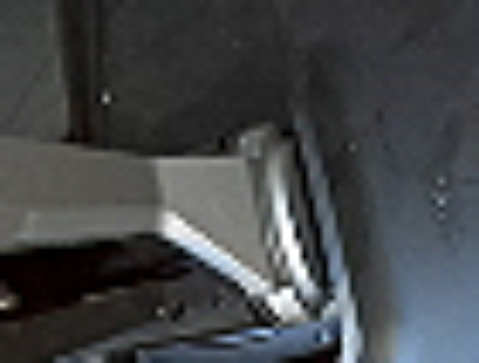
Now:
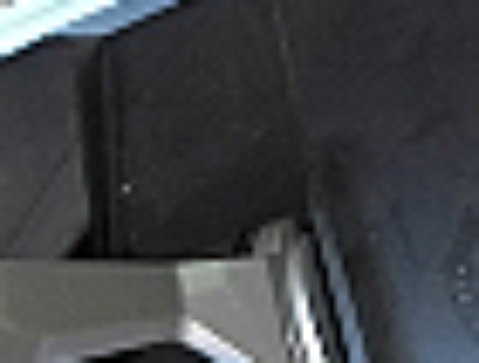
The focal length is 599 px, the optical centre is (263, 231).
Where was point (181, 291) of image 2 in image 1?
[158, 181]
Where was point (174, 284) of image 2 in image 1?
[152, 174]
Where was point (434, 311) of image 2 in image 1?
[412, 218]
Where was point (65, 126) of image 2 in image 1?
[43, 29]
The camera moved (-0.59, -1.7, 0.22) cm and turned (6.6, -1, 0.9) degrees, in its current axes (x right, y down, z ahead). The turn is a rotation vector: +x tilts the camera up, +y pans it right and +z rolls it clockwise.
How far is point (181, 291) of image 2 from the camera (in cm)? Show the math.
Same point in image 1: (158, 181)
Lens distortion: small
Without the rotation = (158, 181) rotated by (-6.6, 1, -0.9) degrees = (169, 252)
Parallax in y = 252 − 291 = -39 px
Pixels from centre = 252 − 231 = 21 px
Depth = (focal length × move down − pixels from centre × move ahead) ÷ parallax = (599 × (-1.7) − 21 × 0.22) ÷ (-39) = (-1018.3 − 4.62) ÷ (-39) = -1022.92 ÷ (-39) = 26.2 cm
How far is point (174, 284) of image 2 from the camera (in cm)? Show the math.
Same point in image 1: (152, 174)
Lens distortion: small
Without the rotation = (152, 174) rotated by (-6.6, 1, -0.9) degrees = (163, 245)
Parallax in y = 245 − 284 = -39 px
Pixels from centre = 245 − 231 = 14 px
Depth = (focal length × move down − pixels from centre × move ahead) ÷ parallax = (599 × (-1.7) − 14 × 0.22) ÷ (-39) = (-1018.3 − 3.08) ÷ (-39) = -1021.38 ÷ (-39) = 26.2 cm
